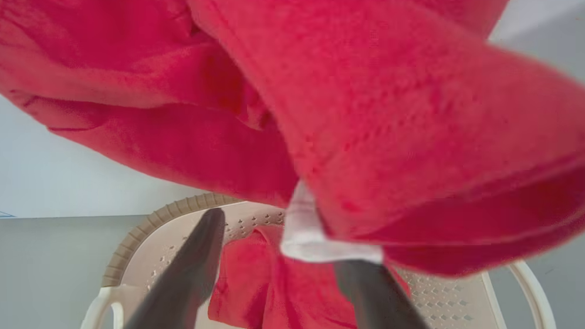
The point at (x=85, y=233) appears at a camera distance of 34.2cm.
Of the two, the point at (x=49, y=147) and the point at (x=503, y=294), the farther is the point at (x=503, y=294).
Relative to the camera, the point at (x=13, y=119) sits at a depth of 16.0cm.
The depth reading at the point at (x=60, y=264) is 32.3cm.
